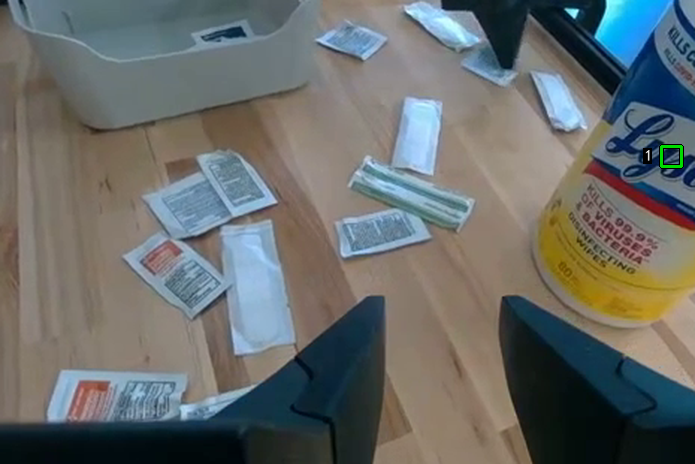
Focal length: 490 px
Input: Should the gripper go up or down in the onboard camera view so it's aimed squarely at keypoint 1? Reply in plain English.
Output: The answer is up.
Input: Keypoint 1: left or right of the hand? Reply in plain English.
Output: Confirmed: right.
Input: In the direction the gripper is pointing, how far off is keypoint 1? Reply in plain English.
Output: Something like 11.9 centimetres.
